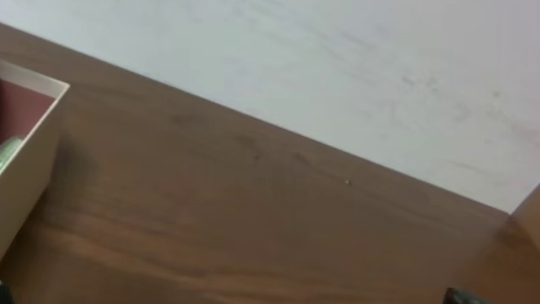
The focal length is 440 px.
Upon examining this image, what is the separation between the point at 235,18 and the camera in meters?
0.565

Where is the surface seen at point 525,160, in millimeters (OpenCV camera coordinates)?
(381, 14, 704)

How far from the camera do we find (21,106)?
11.92 inches

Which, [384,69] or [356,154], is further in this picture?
[356,154]

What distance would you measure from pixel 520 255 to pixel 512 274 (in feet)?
0.245

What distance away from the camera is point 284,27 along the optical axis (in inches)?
22.66

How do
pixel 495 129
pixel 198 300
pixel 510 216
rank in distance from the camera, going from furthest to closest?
pixel 510 216 > pixel 495 129 > pixel 198 300

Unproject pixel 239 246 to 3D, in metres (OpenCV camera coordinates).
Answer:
(-0.028, 0.083, 0.385)

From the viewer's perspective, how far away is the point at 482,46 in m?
0.610

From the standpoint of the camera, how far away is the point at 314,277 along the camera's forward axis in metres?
0.396

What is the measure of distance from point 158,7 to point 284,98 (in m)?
0.209

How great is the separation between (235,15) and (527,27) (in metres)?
0.374

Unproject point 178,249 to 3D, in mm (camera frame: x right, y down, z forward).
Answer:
(-74, 78, 346)

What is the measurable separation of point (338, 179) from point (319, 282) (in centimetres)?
21.7

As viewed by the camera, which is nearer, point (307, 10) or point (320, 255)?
point (320, 255)

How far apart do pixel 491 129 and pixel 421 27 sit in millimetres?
197

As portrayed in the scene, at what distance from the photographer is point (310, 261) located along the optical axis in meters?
0.413

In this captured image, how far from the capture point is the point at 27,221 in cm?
29.6

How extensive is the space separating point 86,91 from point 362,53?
0.356 metres

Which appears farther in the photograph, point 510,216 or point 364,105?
point 510,216

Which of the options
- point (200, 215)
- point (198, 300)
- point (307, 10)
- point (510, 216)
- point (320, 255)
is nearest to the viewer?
point (198, 300)

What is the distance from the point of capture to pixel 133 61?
583mm

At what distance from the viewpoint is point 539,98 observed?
2.144 ft
